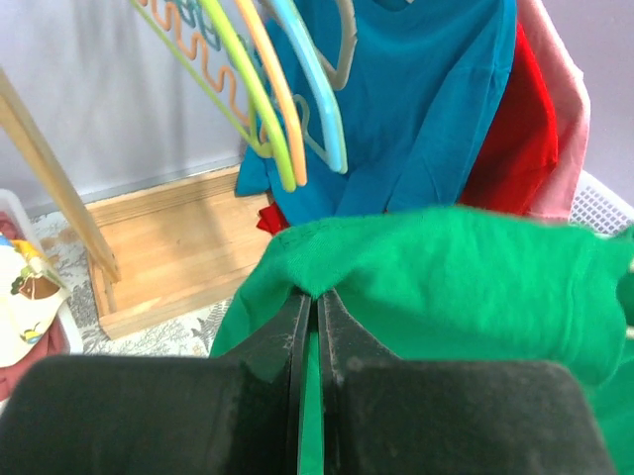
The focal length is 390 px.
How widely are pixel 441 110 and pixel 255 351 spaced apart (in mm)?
383

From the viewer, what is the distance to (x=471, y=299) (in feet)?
0.492

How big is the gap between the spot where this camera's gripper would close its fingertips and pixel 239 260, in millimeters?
543

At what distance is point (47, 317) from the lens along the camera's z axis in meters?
0.461

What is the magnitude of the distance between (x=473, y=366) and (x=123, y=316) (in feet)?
1.954

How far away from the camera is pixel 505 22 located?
335mm

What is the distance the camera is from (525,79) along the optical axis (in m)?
0.386

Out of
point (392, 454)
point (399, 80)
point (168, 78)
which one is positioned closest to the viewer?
point (392, 454)

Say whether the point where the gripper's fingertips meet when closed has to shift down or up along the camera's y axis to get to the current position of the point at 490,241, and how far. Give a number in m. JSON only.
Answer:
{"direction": "up", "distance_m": 0.019}

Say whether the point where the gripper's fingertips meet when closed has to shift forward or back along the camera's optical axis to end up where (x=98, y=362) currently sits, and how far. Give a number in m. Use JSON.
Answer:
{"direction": "back", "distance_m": 0.115}

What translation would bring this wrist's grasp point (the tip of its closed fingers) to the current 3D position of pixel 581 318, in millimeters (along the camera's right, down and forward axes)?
(109, 12, 3)

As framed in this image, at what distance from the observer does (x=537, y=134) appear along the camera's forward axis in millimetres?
396

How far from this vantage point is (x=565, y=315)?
15.2cm

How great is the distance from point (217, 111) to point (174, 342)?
44.0 cm

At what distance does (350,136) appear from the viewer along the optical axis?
641 mm

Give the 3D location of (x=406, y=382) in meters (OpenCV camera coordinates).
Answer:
(0.008, 0.012, 0.033)

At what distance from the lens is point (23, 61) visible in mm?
535

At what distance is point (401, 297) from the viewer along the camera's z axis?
148 millimetres

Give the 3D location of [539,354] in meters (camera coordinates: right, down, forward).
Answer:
(0.088, 0.045, 0.153)

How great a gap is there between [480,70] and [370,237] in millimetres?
301

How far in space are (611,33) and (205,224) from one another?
0.801 metres

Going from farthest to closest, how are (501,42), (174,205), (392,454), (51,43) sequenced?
(174,205), (51,43), (501,42), (392,454)

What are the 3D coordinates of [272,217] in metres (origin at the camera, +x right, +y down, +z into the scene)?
(-0.087, -0.047, 0.716)

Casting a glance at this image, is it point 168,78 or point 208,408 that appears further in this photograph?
point 168,78

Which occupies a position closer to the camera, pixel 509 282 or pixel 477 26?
pixel 509 282

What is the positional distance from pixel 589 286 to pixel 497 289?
1.56 inches

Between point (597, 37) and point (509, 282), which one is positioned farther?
point (597, 37)
